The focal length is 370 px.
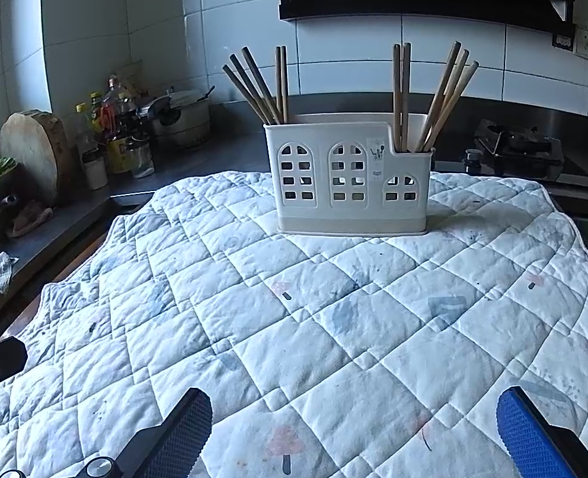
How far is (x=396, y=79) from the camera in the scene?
12.54 inches

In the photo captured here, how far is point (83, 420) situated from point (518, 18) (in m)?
1.267

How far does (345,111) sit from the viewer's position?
112.0 cm

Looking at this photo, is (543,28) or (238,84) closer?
(238,84)

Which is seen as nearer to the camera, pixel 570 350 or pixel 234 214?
pixel 570 350

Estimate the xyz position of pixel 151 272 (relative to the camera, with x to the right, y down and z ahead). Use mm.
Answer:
(-182, 37, 440)

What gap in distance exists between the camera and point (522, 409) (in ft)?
0.262

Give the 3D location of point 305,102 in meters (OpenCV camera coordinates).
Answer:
(0.026, -0.448, 1.141)

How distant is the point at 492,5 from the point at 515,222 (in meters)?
0.801

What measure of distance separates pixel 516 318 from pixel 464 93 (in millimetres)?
965

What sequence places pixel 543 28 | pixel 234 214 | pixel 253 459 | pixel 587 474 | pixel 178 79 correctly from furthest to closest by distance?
pixel 178 79
pixel 543 28
pixel 234 214
pixel 253 459
pixel 587 474

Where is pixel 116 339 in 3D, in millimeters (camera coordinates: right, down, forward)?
(-185, 94, 332)

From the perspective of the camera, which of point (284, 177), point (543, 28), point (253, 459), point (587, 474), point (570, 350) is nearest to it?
point (587, 474)

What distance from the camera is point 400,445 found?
20.0 centimetres

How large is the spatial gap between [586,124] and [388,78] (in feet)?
2.253

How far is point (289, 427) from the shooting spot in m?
0.224

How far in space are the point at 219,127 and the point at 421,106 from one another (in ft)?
2.215

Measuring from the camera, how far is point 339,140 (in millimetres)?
397

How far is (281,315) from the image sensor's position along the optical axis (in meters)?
0.331

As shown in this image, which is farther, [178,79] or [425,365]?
[178,79]

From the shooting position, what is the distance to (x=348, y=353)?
0.924ft

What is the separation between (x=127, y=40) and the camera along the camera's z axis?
1159 mm

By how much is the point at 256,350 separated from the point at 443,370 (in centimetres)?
15.2
